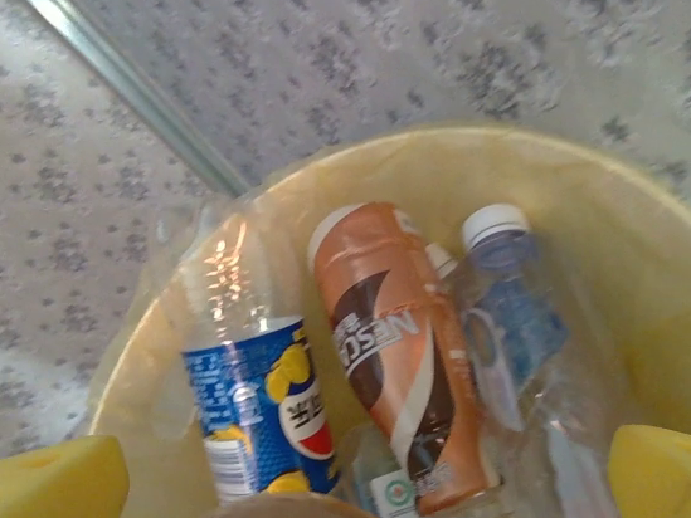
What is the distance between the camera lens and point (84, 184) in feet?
1.939

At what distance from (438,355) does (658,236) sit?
0.315ft

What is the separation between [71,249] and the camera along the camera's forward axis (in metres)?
0.604

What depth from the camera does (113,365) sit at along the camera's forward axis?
0.784ft

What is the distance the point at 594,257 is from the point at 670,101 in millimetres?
68

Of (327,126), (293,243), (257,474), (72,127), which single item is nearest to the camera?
(257,474)

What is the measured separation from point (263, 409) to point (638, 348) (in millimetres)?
163

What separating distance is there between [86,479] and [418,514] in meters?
0.160

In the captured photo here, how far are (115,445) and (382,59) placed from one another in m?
0.246

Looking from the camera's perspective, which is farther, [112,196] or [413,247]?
[112,196]

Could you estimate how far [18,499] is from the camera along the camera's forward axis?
0.068 metres

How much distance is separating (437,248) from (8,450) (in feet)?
2.106

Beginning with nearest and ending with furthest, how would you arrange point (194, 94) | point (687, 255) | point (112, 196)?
point (687, 255), point (194, 94), point (112, 196)

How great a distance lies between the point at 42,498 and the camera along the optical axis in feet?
0.237

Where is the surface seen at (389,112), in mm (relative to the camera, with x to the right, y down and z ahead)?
(29, -95, 318)

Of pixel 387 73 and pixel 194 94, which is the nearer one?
pixel 387 73

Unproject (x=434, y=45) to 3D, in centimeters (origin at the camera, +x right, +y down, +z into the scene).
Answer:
(4.4, -10.5, 24.3)

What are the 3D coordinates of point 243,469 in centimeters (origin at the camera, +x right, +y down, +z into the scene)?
(-4.2, 8.8, 20.3)

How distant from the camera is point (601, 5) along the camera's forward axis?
0.567 feet

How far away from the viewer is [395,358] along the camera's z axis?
21.1cm

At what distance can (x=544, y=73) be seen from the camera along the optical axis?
0.213 metres

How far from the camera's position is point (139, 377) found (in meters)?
0.243

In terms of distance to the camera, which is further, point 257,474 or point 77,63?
point 77,63
